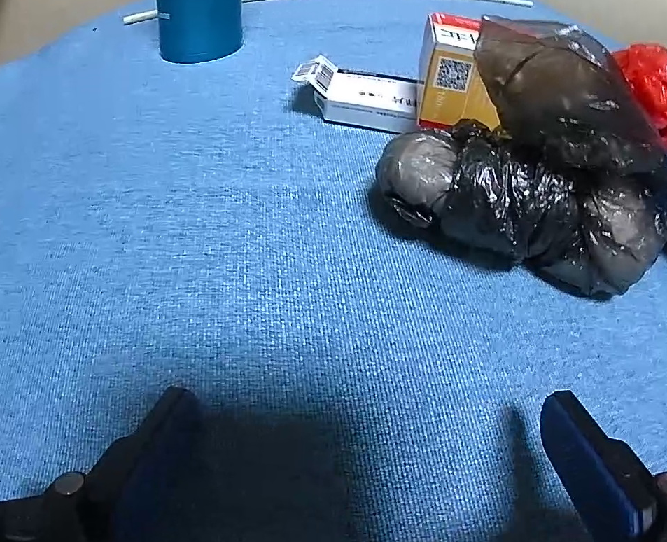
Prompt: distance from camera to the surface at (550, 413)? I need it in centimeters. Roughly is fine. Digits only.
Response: 10

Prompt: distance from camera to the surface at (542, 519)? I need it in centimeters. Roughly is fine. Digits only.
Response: 10

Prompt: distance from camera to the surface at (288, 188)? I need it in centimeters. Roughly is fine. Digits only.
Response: 19

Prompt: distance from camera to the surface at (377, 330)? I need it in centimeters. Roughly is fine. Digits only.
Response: 14

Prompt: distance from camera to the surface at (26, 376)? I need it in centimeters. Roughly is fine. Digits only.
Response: 12

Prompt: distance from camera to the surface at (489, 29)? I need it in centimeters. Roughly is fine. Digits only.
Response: 13

